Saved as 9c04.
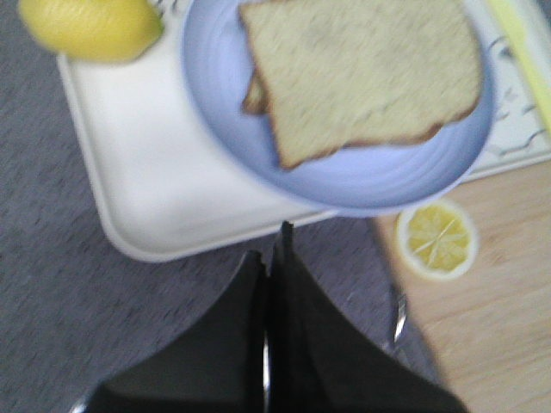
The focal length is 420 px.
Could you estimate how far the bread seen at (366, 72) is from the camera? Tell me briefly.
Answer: About 26.1 centimetres from the camera.
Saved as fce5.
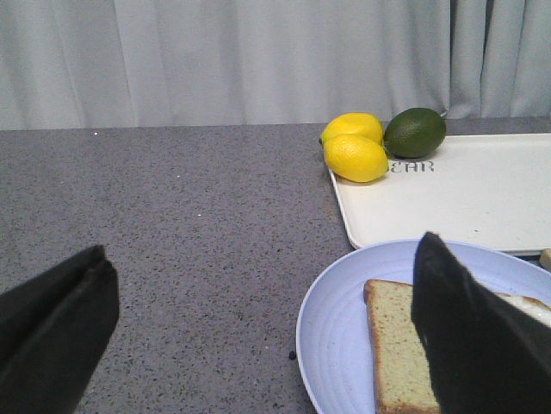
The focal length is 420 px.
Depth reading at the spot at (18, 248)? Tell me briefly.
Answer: Depth: 43.0 centimetres.
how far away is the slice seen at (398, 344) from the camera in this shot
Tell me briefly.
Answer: Roughly 28.7 centimetres.
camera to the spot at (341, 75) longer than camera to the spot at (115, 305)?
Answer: Yes
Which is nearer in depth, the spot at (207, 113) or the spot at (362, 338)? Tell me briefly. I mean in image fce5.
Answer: The spot at (362, 338) is closest.
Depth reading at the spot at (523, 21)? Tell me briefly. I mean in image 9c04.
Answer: Its depth is about 35.0 centimetres.
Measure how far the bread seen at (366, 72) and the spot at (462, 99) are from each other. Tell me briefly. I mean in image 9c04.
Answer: Estimated: 6.1 centimetres.
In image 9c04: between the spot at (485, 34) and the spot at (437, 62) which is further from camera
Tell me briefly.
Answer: The spot at (485, 34) is the more distant one.
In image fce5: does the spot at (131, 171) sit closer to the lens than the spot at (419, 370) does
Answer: No
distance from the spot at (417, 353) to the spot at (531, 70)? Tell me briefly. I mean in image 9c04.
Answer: approx 23.8 centimetres
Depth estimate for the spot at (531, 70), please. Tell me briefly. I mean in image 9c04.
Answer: Estimated at 34.0 centimetres.
